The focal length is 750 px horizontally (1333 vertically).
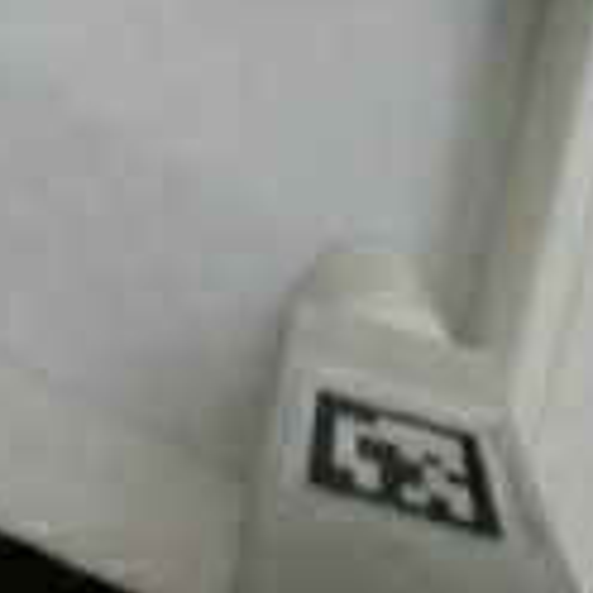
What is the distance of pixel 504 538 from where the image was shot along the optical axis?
0.08 metres

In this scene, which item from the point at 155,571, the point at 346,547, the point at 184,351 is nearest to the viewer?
the point at 346,547

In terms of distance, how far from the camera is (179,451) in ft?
0.50

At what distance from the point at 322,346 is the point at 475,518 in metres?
0.03

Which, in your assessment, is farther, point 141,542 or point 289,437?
point 141,542

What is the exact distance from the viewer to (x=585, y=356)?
0.416ft

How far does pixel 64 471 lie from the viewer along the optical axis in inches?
5.26

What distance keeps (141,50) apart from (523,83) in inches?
2.88

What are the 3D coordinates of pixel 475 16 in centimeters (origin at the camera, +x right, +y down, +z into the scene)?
(3.5, -3.0, 14.4)

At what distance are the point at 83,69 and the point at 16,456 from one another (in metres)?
0.04

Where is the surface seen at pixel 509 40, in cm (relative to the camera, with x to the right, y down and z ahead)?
(4.1, -2.8, 14.5)

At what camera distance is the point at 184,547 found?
0.13 m

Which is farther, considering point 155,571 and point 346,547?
point 155,571

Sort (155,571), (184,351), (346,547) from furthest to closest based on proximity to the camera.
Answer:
(184,351) > (155,571) > (346,547)

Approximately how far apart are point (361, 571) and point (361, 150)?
0.277 feet

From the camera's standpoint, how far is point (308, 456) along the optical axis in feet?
0.27

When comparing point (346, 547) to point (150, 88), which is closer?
point (346, 547)

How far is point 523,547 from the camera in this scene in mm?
76

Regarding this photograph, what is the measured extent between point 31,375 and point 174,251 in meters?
0.03

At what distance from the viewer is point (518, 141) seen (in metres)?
0.14

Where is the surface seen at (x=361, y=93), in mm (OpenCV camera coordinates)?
(12, -22, 145)

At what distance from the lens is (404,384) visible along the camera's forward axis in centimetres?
10.1
